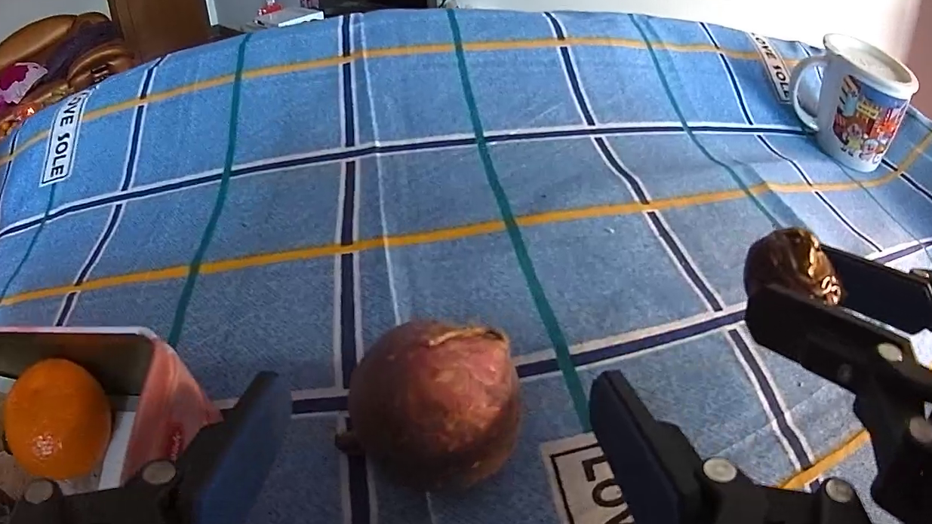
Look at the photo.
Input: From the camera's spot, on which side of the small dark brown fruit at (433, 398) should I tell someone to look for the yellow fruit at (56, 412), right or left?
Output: left
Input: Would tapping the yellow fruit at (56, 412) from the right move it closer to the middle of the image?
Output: no
